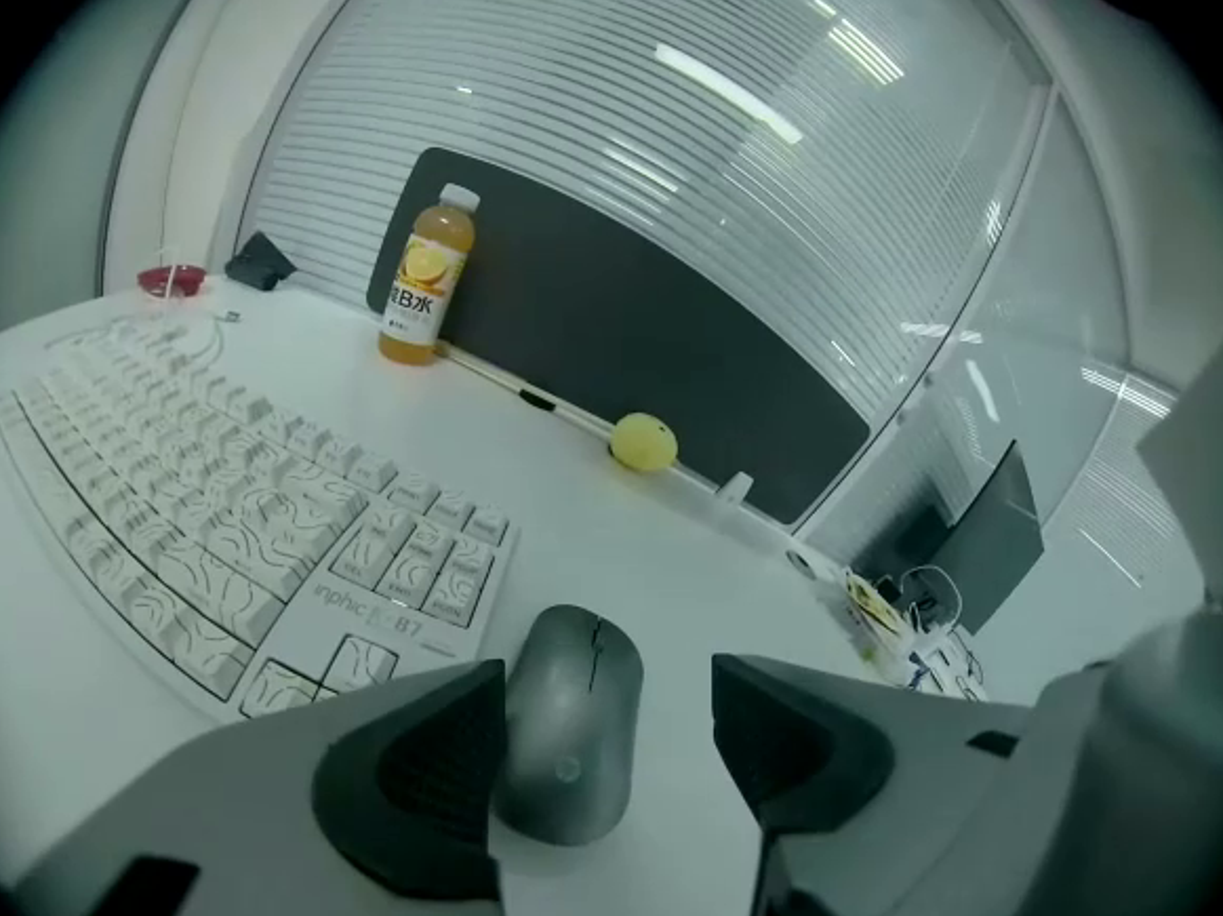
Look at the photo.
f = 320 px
> Planning a pinch grasp: is the yellow ball narrower than the 0.05 m finger gap?
no
> Any idea how far the orange drink bottle near (426, 274) is from the yellow ball near (645, 443) in metres? Round it.
0.29 m
> i need the depth for the orange drink bottle
(in metres) Round it.
0.24 m
